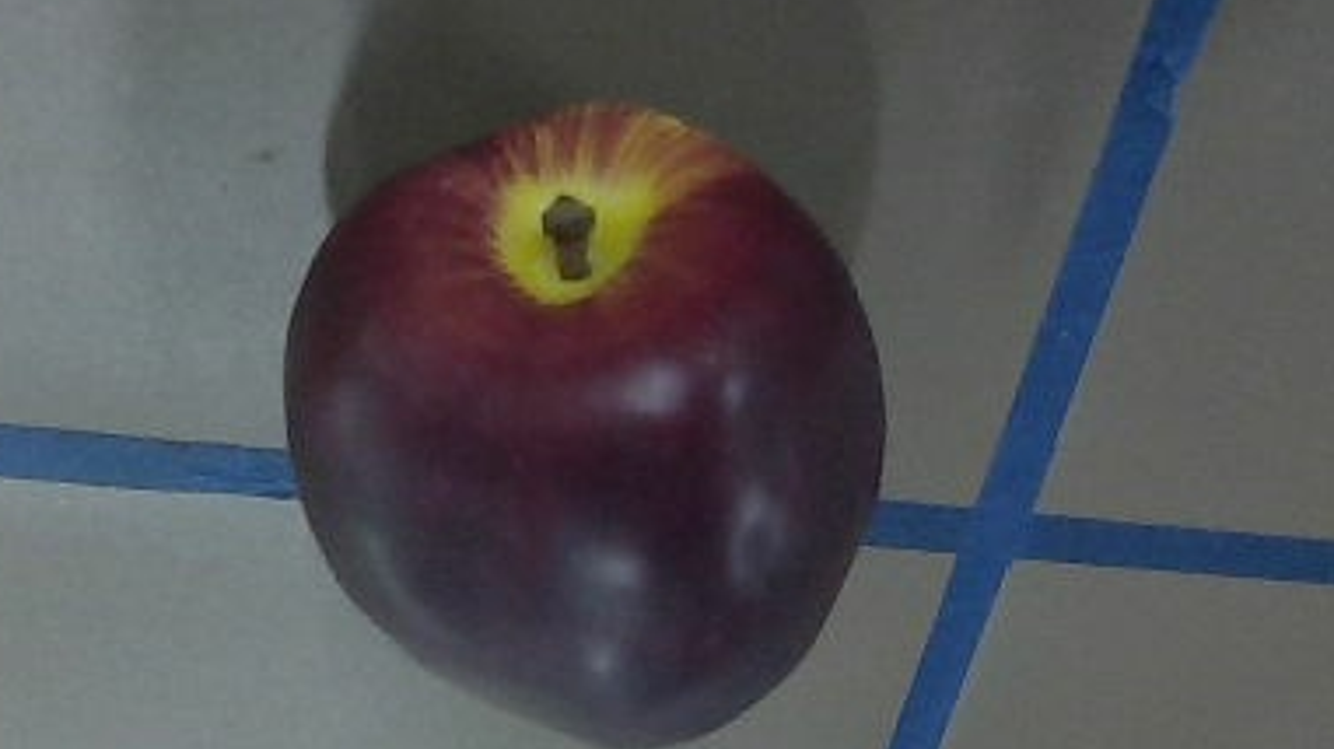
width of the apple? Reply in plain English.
Measured across, the apple comes to 3.0 inches.
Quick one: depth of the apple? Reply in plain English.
The camera sees the apple at a depth of 7.3 inches.
